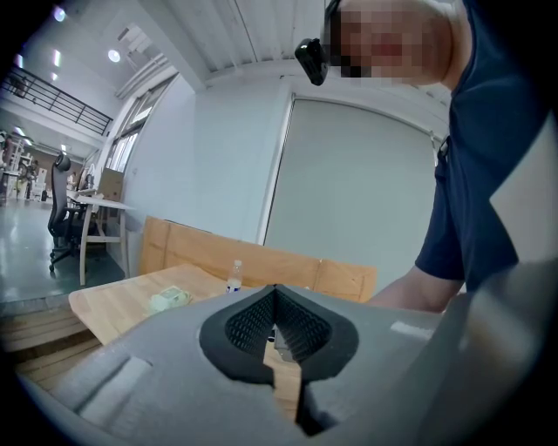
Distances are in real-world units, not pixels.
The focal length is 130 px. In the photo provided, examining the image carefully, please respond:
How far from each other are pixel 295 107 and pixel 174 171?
1.42m

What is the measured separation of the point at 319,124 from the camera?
1.08 m

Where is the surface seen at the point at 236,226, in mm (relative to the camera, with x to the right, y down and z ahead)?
(-302, 34, 935)

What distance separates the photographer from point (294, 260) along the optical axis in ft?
2.66

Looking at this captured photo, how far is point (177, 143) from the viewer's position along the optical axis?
3.716ft

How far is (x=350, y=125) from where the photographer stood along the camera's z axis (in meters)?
1.03

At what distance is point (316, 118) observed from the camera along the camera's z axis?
1.09m

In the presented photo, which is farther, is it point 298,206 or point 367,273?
point 298,206

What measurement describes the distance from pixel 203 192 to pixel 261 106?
95.0 cm

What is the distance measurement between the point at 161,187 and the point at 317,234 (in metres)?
1.63

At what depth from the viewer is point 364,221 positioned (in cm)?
95.9

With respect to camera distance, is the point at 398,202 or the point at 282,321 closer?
the point at 282,321

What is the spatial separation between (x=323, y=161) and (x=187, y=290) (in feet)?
4.36

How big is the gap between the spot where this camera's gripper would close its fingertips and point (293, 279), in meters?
0.77

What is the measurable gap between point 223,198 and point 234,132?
610mm

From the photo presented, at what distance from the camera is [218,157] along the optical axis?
1012 millimetres

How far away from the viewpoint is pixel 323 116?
3.531 feet

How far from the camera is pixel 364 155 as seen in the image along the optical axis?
99.2 centimetres

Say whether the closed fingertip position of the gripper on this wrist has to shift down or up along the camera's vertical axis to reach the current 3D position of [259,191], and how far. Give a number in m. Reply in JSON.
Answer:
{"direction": "up", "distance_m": 0.271}

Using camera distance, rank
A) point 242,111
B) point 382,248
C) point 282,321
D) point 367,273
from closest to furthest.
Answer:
point 282,321
point 367,273
point 382,248
point 242,111

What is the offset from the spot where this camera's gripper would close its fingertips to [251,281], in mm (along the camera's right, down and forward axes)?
(-187, 358, 726)

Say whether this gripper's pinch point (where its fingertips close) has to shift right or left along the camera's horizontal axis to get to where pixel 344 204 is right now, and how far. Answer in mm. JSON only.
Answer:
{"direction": "right", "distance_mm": 533}

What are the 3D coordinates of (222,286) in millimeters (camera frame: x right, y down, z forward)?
(-339, 399, 725)

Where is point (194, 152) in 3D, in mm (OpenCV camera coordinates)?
(-806, -668, 1067)

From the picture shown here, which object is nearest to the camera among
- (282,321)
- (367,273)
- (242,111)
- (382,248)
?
(282,321)

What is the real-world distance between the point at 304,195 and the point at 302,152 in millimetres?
400

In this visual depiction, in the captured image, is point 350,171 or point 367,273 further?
point 350,171
